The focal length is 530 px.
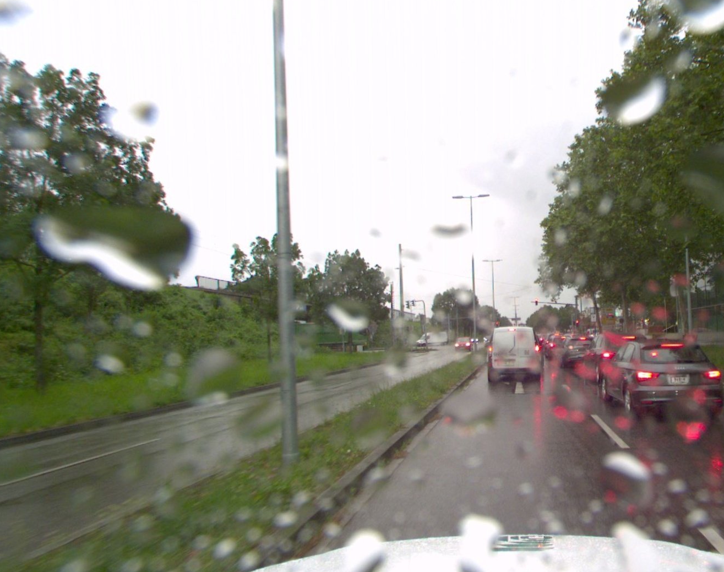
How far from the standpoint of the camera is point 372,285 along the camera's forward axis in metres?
45.1

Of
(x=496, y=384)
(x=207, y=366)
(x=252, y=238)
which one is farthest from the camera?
(x=252, y=238)

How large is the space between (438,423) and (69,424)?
8.62 metres

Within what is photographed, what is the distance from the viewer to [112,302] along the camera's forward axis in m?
34.6

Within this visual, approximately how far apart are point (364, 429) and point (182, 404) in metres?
10.7

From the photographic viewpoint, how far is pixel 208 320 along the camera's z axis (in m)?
39.9

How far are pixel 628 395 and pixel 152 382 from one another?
57.1 ft

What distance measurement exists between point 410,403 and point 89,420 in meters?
8.00

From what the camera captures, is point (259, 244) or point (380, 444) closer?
point (380, 444)

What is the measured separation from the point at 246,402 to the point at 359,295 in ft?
88.9

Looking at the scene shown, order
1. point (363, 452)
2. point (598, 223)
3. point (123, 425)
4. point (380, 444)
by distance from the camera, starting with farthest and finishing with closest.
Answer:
point (598, 223)
point (123, 425)
point (380, 444)
point (363, 452)

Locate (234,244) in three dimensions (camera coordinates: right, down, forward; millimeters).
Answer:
(-6402, -2124, 32362)

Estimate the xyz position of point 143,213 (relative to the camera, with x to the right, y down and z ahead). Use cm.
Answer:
(-652, -217, 1974)

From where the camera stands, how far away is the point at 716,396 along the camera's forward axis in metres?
7.78

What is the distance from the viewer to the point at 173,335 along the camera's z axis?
105ft

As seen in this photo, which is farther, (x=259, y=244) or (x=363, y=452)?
(x=259, y=244)

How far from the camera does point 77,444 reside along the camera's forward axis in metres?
13.9

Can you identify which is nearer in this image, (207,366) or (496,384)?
(496,384)

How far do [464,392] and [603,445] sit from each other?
5.74m

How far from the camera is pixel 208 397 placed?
18.2m

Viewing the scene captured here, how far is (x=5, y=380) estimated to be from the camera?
2066 centimetres

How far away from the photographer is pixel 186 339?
109 feet

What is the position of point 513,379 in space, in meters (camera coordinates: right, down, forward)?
(4.92, 2.96, 16.44)
